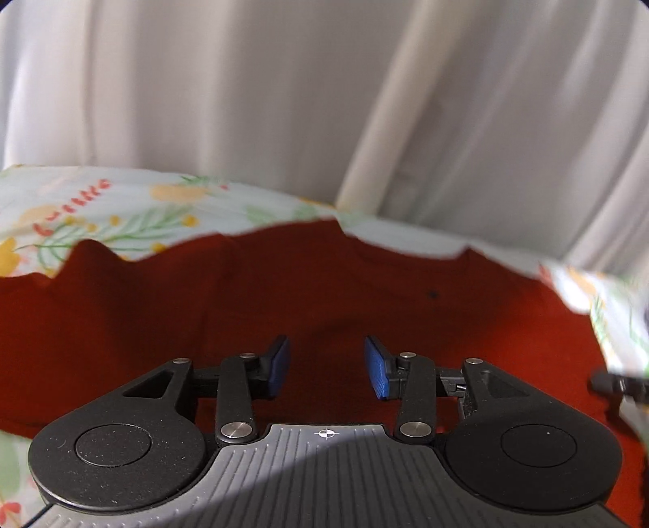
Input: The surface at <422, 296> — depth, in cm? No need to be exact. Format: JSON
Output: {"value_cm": 26}
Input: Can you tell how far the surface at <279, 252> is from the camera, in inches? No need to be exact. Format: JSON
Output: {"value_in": 10}
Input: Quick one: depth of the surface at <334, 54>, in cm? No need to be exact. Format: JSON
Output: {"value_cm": 27}
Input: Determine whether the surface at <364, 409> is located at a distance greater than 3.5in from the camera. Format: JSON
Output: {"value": true}
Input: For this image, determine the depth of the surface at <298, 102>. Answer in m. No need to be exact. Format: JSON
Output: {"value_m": 0.31}
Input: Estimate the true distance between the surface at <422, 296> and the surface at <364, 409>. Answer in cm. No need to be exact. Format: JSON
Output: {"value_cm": 12}
